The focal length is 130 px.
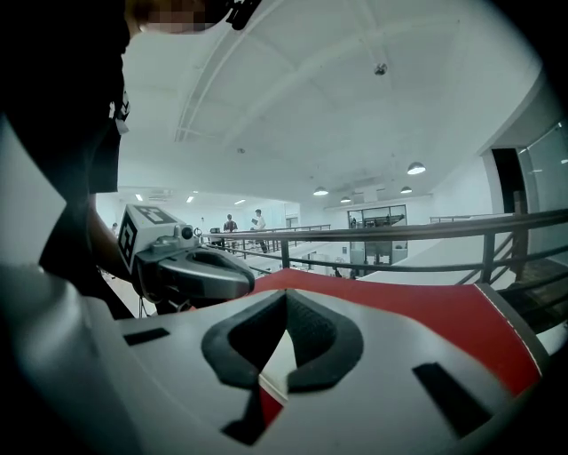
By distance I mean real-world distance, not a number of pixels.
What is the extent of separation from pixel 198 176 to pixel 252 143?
191.9 cm

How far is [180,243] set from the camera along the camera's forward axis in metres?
0.157

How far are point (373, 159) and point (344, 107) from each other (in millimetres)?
2673

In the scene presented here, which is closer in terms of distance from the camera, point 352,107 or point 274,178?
point 352,107

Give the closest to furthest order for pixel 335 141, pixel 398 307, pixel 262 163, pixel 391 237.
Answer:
pixel 398 307
pixel 391 237
pixel 335 141
pixel 262 163

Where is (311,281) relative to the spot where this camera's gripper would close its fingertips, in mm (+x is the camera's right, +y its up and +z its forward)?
(158, -291, 621)

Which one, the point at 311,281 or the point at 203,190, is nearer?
the point at 311,281

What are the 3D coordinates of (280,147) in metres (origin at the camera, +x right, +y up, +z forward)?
(-0.164, 2.427, 4.059)

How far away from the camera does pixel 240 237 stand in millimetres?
1626

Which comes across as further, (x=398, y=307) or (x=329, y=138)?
(x=329, y=138)

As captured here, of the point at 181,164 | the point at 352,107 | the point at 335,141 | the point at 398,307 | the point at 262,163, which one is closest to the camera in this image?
the point at 398,307

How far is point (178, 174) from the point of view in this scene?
3.102 metres

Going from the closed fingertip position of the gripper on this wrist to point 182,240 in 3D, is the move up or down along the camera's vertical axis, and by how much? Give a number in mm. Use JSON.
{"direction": "up", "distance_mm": 27}

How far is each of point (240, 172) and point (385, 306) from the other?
455.3cm

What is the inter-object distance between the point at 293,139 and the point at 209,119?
2389mm

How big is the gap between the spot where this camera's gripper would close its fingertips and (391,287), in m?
0.697

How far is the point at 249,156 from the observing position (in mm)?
4044

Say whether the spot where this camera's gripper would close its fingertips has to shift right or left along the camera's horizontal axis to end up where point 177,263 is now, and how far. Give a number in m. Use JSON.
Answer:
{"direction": "left", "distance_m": 0.117}

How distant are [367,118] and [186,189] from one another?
534.8cm

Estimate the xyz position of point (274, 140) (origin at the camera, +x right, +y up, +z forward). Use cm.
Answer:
(-34.2, 247.6, 371.2)

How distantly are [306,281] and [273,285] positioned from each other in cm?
19.3

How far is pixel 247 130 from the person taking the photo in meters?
3.158

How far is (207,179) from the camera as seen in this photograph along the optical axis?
3599 mm

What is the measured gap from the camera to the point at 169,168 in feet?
9.550

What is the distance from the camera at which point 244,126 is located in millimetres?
2973

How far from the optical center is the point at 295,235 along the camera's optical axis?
3.489 feet

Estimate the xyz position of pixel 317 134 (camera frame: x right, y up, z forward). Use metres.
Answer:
(0.916, 2.545, 3.444)
